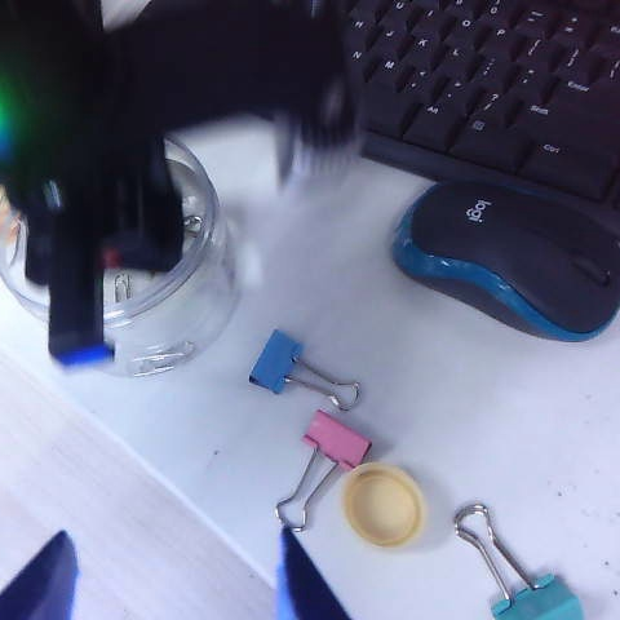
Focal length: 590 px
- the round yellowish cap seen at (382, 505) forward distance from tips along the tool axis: 3.9 inches.
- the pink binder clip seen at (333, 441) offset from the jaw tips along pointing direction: 4.7 inches.
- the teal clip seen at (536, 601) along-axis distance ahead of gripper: 2.5 inches.
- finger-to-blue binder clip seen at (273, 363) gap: 6.8 inches.
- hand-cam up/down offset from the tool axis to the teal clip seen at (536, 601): Down 4.6 inches.
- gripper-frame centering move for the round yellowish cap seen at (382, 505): Right 2.6 inches, down 4.3 inches.
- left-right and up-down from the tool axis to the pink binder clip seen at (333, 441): Right 1.9 inches, down 3.7 inches.
